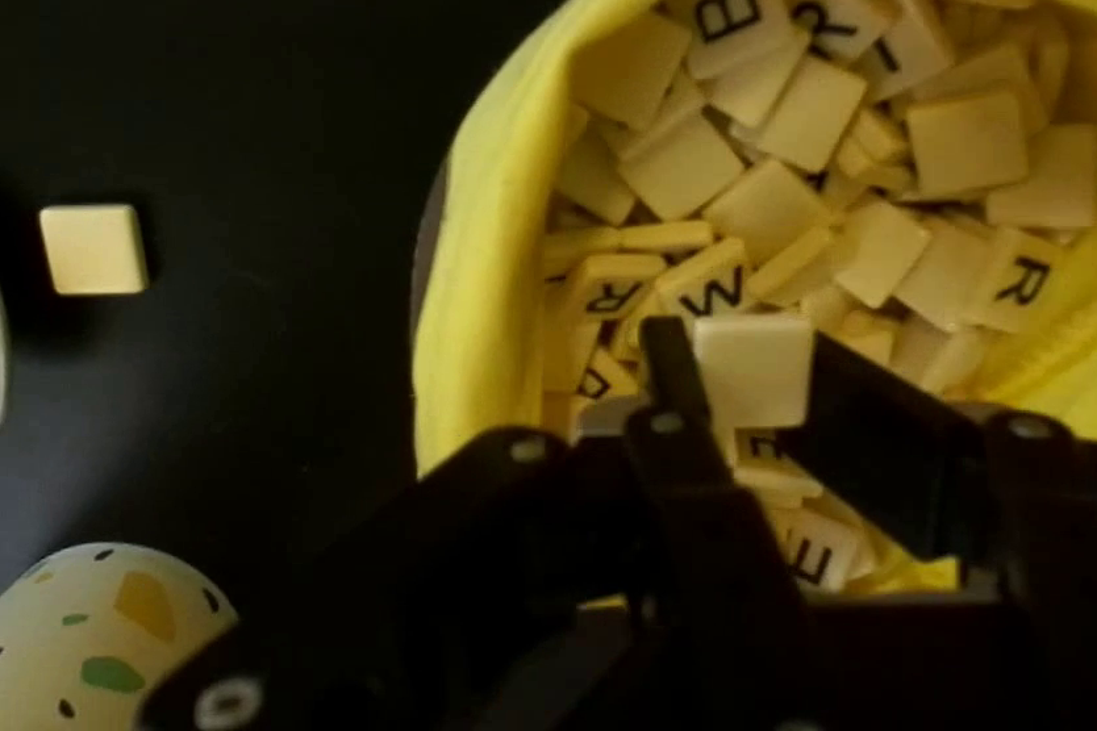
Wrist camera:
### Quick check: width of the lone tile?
around 0.8 inches

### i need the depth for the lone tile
around 7.9 inches

